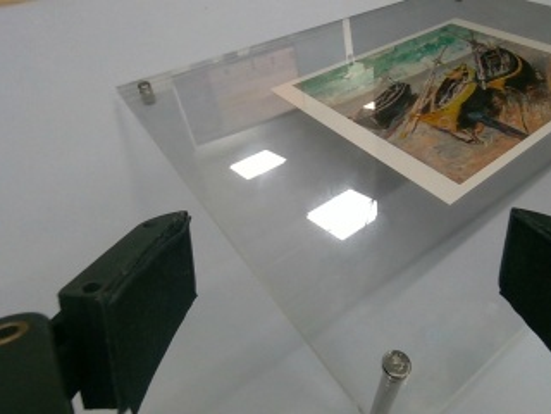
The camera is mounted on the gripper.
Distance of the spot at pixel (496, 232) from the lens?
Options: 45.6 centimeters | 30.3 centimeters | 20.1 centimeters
20.1 centimeters
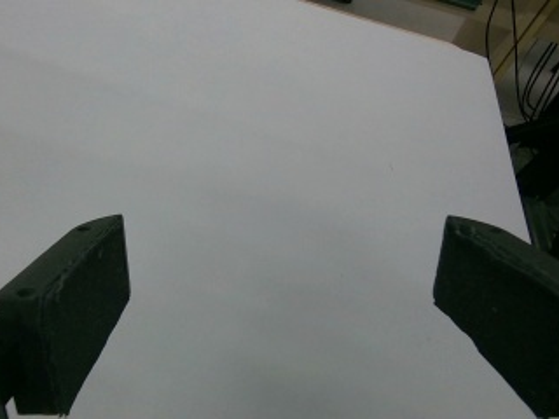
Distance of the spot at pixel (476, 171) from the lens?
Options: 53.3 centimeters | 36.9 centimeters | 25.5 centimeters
25.5 centimeters
